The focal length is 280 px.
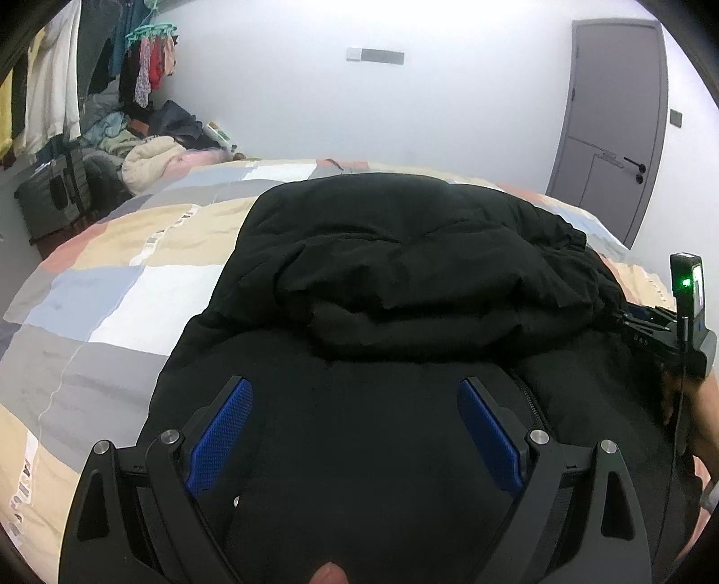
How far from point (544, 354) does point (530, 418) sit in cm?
7.0

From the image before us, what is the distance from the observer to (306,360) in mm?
214

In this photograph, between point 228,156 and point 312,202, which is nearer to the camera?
point 312,202

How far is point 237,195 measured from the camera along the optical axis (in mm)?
568

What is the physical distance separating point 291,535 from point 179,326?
24.9cm

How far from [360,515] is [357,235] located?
19.3cm

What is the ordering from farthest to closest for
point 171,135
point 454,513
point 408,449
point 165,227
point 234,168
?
1. point 171,135
2. point 234,168
3. point 165,227
4. point 408,449
5. point 454,513

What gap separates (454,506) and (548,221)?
0.296m

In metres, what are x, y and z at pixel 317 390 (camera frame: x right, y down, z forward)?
(-0.026, 0.064, 0.192)

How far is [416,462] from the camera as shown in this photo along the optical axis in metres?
0.146

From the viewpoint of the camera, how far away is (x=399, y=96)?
1338 millimetres

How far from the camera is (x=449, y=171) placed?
64.77 inches

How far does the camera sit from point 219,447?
0.077 meters

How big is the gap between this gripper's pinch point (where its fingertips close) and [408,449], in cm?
7.1

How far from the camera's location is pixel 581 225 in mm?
650

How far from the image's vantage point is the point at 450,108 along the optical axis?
4.448ft

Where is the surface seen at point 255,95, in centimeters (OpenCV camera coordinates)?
(-61.9, -130.2, 130.6)

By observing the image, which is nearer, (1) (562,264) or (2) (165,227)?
(1) (562,264)

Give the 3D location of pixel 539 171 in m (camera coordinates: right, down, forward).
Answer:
(1.366, -0.956, 1.537)

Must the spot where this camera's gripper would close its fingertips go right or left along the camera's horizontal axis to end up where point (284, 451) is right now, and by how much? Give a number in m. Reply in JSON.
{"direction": "left", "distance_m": 0.043}

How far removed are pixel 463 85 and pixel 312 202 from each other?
1763mm

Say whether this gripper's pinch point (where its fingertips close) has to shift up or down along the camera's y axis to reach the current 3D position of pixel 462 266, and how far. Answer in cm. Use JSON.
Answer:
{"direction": "up", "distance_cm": 6.0}

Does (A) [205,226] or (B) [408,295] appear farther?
(A) [205,226]

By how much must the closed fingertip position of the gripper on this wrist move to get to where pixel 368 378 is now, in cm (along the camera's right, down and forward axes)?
(1.1, 2.2, 6.9)

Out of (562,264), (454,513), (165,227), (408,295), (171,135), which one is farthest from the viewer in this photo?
(171,135)

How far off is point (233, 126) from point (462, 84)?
1.497 metres

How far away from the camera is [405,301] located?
0.615 feet
